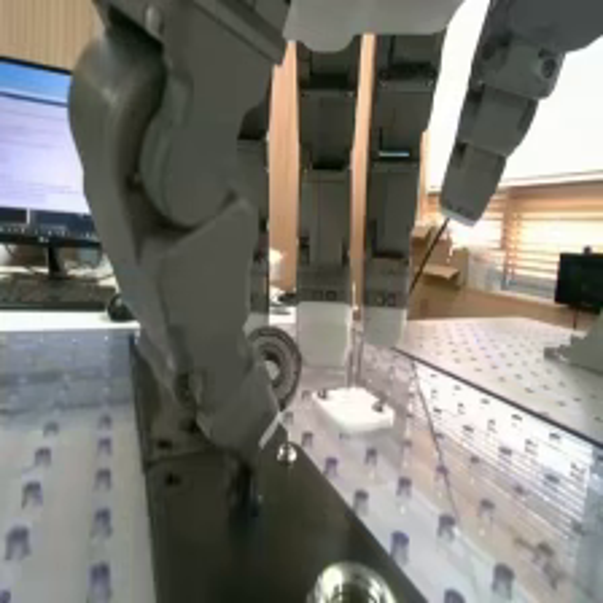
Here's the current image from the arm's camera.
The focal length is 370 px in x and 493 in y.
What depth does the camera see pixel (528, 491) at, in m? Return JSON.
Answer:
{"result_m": 0.171}
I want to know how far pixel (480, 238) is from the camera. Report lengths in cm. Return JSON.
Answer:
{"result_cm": 292.2}
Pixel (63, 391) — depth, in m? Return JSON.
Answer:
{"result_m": 0.226}
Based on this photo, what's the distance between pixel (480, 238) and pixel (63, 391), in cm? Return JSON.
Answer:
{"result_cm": 313.4}
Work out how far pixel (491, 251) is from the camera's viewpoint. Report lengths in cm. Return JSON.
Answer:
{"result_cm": 270.6}
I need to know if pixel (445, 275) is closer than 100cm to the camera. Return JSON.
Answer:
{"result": false}
